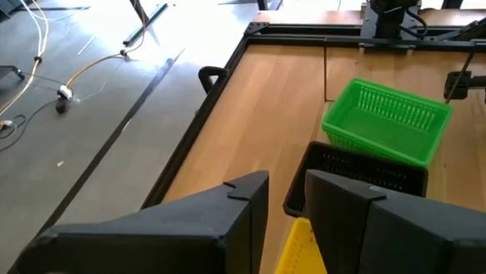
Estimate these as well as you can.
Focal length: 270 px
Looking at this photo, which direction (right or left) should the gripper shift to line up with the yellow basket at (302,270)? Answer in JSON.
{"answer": "right"}
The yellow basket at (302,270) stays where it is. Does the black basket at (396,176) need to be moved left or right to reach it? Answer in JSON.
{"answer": "left"}
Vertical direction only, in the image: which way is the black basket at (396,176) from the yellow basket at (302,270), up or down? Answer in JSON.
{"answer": "up"}
